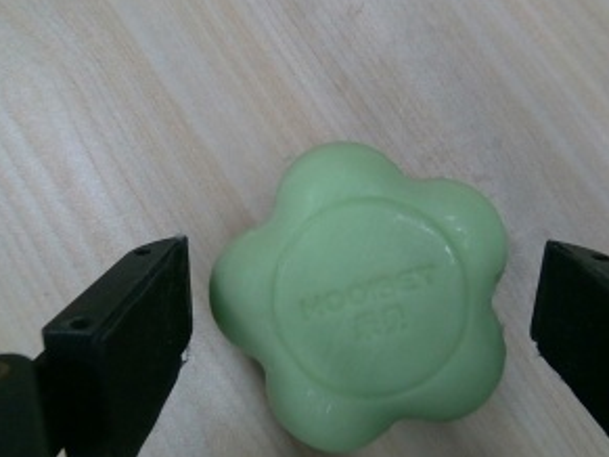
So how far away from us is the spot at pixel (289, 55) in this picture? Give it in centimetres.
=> 12.8 cm.
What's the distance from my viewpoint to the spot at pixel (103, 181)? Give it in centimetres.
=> 12.6 cm.
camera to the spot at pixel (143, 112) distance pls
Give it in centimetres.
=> 12.7 cm.
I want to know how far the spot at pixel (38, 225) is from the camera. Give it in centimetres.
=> 12.6 cm.
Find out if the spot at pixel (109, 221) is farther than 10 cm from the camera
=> Yes.
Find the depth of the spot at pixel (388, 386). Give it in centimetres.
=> 8.9 cm.
